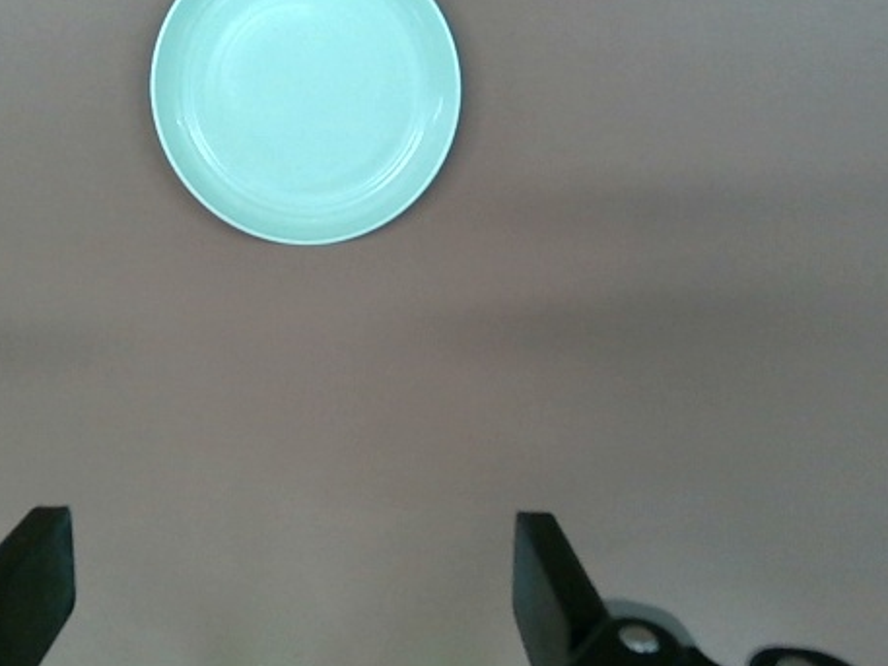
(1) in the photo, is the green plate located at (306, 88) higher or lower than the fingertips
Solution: The green plate located at (306, 88) is higher in the photo.
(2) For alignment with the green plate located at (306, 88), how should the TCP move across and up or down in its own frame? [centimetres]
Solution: It's 1.6cm left and 13.1cm up in the gripper's frame.
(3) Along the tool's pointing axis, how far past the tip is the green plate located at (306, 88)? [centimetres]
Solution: Around 35.5cm forward.
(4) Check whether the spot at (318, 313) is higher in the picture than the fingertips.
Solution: Yes.
